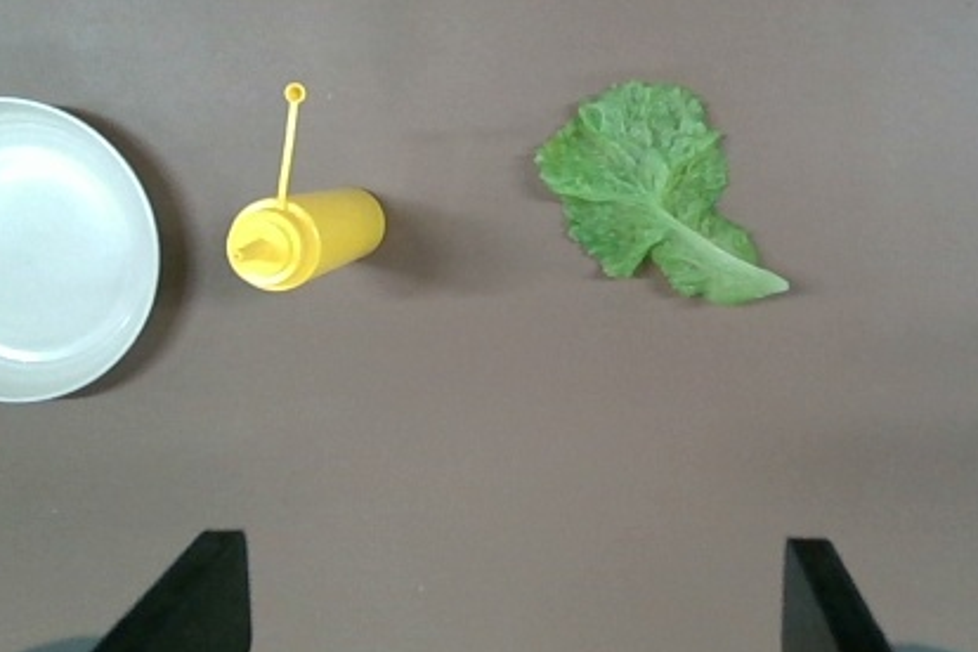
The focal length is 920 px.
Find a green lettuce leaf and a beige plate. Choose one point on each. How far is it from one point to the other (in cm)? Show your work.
Green lettuce leaf: at (653, 192), depth: about 57.3 cm
Beige plate: at (5, 246), depth: about 60.2 cm
Difference across the image: about 42.9 cm
Depth difference = 60.2 - 57.3 = 2.9 cm
Total distance = sqrt(difference across the image^2 + depth difference^2) = sqrt(42.9^2 + 2.9^2) = 43.0 cm
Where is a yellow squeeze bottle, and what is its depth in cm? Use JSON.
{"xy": [303, 237], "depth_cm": 46.0}
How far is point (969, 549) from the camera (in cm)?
60.8
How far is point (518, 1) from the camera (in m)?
0.587
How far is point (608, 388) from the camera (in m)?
0.607
